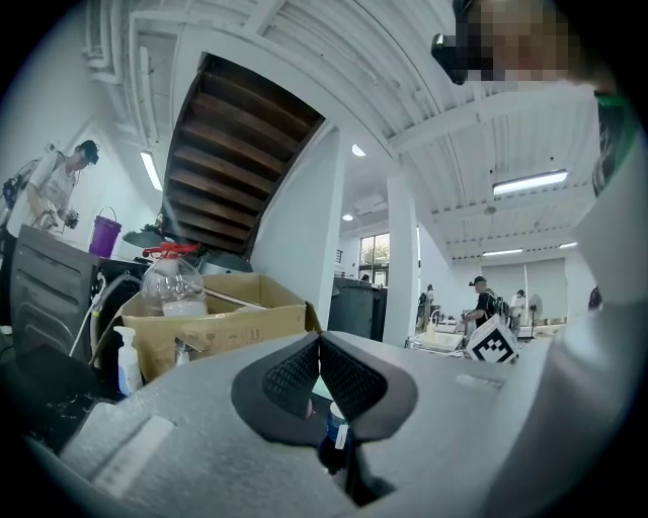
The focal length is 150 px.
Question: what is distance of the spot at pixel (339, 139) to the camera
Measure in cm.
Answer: roughly 117.3 centimetres

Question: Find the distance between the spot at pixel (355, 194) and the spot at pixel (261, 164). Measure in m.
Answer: roughly 4.301 metres

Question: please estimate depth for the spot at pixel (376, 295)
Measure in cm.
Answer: roughly 159.9 centimetres

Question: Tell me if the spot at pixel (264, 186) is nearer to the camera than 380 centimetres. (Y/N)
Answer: Y

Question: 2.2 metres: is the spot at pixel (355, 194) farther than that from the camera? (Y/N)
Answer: Y

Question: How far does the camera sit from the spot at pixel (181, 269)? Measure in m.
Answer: roughly 0.456 metres

